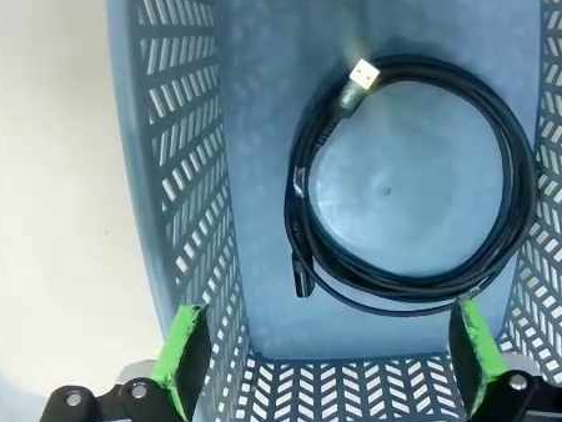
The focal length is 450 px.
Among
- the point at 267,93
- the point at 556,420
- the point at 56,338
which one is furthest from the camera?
the point at 56,338

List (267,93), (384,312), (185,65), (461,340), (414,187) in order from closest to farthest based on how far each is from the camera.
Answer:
1. (461,340)
2. (185,65)
3. (267,93)
4. (414,187)
5. (384,312)

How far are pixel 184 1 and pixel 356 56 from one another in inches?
4.29

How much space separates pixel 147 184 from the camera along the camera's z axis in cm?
15.9

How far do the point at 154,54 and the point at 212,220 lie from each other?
10.7 cm

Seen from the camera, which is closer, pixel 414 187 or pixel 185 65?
pixel 185 65

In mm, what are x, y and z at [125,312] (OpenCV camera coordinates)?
(-125, 81, 341)

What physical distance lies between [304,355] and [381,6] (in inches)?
10.07

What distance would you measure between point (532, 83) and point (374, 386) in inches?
9.41

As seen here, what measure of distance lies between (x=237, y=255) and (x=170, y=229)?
0.421 ft

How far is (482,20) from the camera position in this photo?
0.771ft

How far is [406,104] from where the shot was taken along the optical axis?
260 millimetres

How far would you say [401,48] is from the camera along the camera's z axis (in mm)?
246

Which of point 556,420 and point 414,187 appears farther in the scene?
point 414,187

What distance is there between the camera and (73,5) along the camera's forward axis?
24.8cm

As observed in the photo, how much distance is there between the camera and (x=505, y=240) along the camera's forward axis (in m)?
0.28

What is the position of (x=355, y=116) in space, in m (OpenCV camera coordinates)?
(0.044, -0.057, 0.266)

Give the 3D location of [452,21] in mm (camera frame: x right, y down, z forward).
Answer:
(100, -112, 237)

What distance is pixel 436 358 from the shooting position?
1.075 feet

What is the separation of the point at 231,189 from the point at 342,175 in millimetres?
71

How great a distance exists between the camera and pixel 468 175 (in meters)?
0.28

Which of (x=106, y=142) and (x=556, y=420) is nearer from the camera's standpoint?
(x=556, y=420)

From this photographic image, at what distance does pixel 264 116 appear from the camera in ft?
0.87
